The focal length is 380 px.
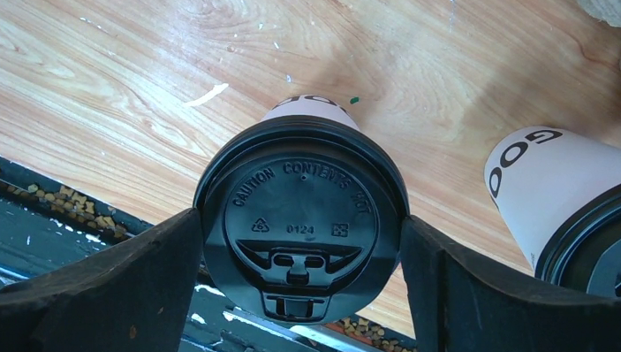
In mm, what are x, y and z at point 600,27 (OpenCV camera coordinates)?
(172, -88, 220)

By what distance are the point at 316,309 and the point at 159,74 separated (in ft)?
0.571

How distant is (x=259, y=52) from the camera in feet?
0.759

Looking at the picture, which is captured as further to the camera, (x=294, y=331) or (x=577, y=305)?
(x=294, y=331)

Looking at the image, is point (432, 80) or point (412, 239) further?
point (432, 80)

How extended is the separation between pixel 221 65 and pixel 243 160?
0.121 m

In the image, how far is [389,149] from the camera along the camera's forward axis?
0.256 meters

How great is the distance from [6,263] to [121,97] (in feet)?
0.595

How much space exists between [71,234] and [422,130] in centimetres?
27.4

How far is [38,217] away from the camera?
0.944ft

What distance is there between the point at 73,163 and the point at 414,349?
0.332 metres

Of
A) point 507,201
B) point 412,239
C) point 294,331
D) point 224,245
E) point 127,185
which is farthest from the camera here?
point 294,331

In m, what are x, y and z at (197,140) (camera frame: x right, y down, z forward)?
(-0.076, -0.024, 0.257)

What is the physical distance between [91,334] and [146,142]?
0.203 metres

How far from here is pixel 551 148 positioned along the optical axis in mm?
207

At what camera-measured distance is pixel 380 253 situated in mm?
147

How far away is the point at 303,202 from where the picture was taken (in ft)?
0.460

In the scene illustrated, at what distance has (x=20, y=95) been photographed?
0.247m

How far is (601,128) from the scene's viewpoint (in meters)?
0.246

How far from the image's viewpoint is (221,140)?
0.256 meters

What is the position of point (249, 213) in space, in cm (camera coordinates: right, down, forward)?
(-2.3, 1.4, 14.3)

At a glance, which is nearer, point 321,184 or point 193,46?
point 321,184

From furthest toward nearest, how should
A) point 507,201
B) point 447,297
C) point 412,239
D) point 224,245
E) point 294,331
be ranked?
point 294,331 → point 507,201 → point 224,245 → point 412,239 → point 447,297
